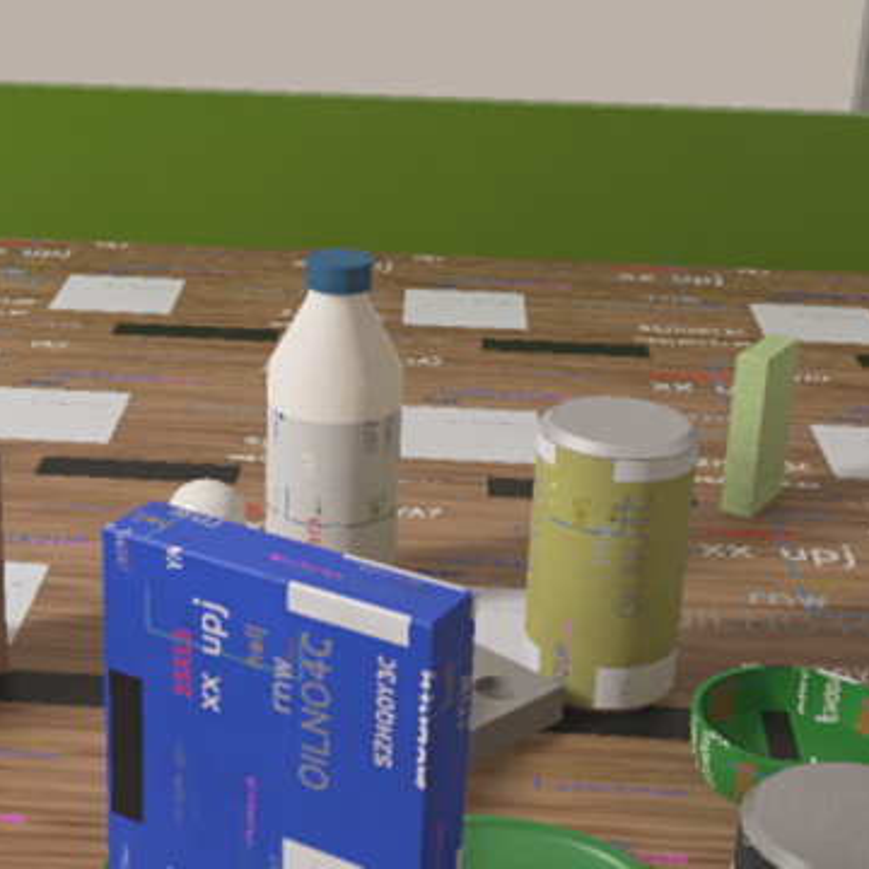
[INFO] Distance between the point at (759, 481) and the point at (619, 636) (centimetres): 25 cm
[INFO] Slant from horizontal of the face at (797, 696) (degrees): 82 degrees
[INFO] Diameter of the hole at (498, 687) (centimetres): 2 cm
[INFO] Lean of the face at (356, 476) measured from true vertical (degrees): 0 degrees
